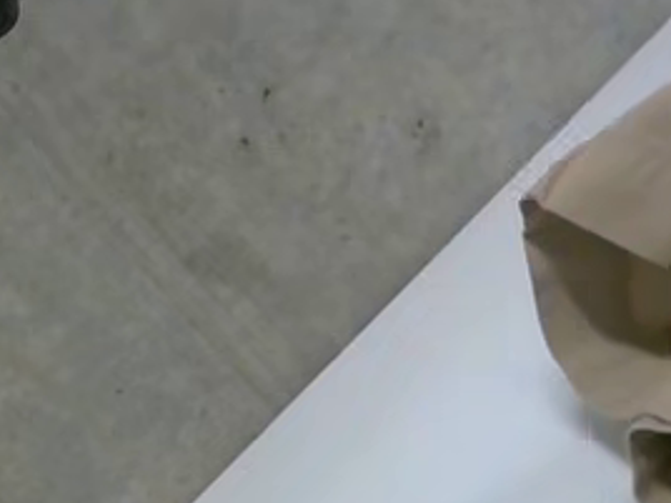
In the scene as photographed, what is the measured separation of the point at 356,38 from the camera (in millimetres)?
717

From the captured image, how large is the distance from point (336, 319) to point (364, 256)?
5.0 cm

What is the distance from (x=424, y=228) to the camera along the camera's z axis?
72.4 cm

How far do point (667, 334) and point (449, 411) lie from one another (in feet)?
0.469

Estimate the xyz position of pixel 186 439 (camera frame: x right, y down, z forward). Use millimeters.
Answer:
(-99, 125, 641)

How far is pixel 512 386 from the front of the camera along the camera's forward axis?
0.438 metres

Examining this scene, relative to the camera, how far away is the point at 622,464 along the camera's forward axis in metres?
0.332

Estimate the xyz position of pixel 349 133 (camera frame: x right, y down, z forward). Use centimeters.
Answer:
(0.9, -8.2, 70.8)

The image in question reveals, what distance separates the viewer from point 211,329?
0.654m

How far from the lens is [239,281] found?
0.666 meters

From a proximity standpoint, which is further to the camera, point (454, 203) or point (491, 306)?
point (454, 203)

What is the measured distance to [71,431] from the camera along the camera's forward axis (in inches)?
24.09

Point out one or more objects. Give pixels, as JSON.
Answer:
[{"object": "tan trousers", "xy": [669, 349]}]

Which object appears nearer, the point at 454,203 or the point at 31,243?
the point at 31,243

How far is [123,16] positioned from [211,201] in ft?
0.440

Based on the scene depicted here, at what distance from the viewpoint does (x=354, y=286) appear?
0.697 metres

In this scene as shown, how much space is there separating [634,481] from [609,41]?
0.564 m
